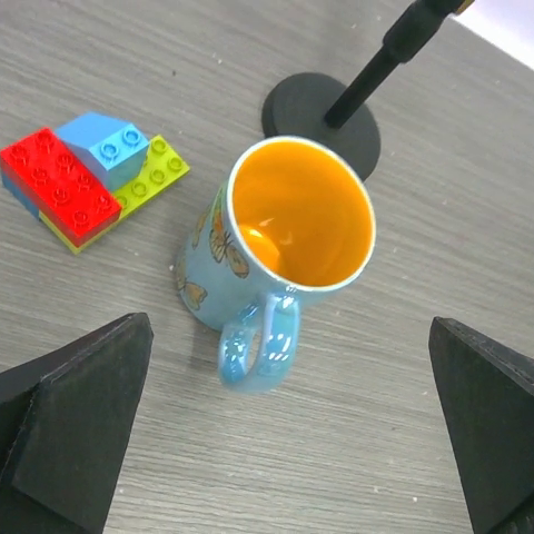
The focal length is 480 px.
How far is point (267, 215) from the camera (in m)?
0.323
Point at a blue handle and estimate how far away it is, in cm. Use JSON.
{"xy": [272, 316], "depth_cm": 23.1}
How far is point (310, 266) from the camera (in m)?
0.309
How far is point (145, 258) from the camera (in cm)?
31.6
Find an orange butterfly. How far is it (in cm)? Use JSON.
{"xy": [194, 289], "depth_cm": 28.8}
